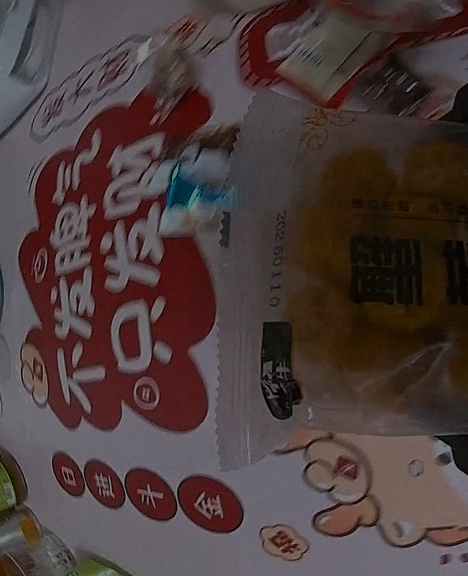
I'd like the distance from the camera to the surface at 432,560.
~201 mm
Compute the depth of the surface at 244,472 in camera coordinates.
~277 mm
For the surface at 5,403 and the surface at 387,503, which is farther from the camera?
the surface at 5,403
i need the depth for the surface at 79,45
~446 mm
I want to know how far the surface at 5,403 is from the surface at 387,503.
~497 mm
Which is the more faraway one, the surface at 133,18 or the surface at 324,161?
the surface at 133,18
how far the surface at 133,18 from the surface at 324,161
~455 mm
